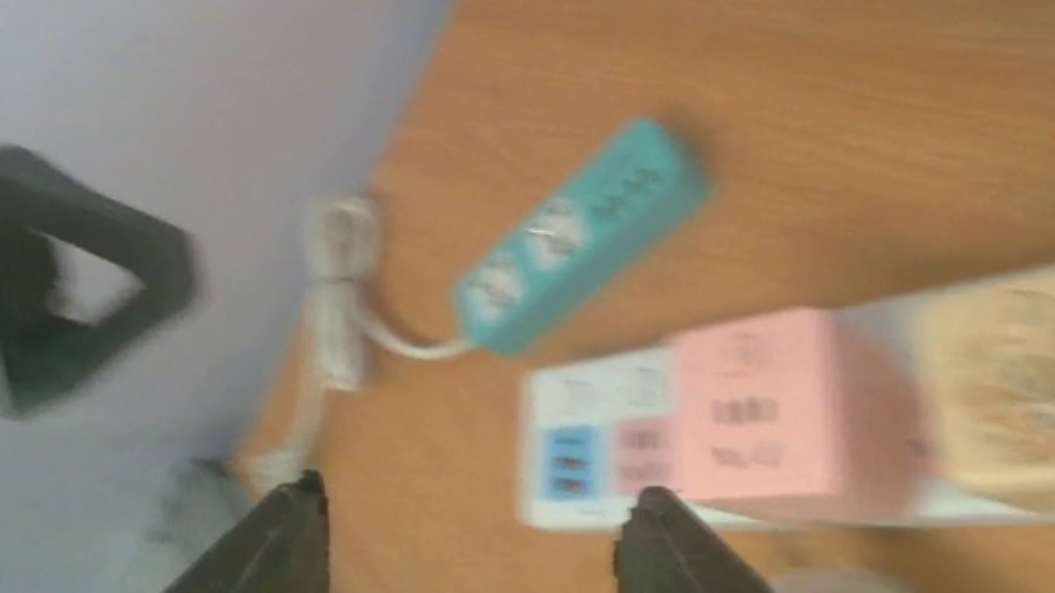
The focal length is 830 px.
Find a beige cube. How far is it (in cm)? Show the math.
Pixel: (1032, 357)
Edges: (1030, 273), (1030, 508)
Apparent span = 508 - 273 = 235 px
Physical span ≈ 6.4 cm
Depth = focal length * physical span / apparent span = 830 * 6.4 / 235 = 22.6 cm
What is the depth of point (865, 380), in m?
0.267
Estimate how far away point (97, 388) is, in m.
0.664
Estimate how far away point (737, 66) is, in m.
0.434
